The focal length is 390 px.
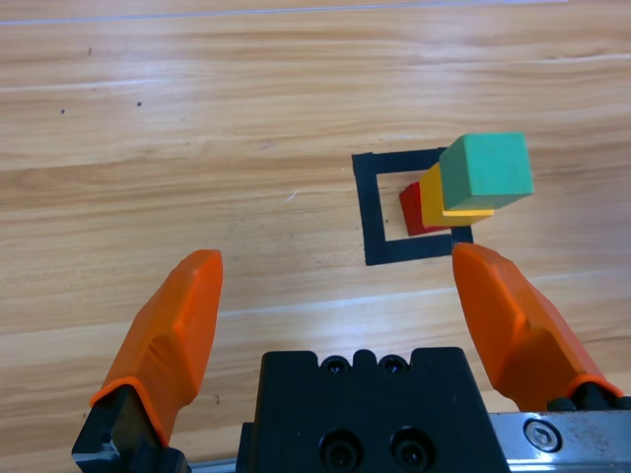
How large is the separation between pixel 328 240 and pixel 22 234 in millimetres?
260

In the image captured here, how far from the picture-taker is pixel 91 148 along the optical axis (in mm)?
341

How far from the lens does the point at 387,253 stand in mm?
346

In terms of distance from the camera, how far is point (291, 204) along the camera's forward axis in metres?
0.346

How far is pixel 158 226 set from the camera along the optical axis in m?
0.334

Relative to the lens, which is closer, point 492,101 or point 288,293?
point 288,293

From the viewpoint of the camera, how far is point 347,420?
0.066 metres

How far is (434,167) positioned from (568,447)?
23.9 centimetres

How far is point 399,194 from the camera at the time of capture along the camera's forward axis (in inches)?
13.96

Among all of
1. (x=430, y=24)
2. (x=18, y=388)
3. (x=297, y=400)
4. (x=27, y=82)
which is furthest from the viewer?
(x=430, y=24)

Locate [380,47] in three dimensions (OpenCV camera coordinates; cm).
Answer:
(6.4, -18.9, 37.9)

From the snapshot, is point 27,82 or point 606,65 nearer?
point 27,82

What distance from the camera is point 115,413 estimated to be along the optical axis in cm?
7.5

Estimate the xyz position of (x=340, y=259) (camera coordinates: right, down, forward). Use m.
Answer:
(0.023, 0.018, 0.342)

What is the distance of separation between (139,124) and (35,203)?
111 mm

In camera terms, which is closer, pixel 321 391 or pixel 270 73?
pixel 321 391

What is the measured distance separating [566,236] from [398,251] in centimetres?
16.3

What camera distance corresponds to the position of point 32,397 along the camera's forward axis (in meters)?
0.304

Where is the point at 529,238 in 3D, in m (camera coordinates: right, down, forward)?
(0.200, 0.000, 0.358)

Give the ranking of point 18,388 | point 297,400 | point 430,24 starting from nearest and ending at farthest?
point 297,400 < point 18,388 < point 430,24

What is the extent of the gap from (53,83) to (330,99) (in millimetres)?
253

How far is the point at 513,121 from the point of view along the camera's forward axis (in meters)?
0.377

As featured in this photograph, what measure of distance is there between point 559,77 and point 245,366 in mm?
413
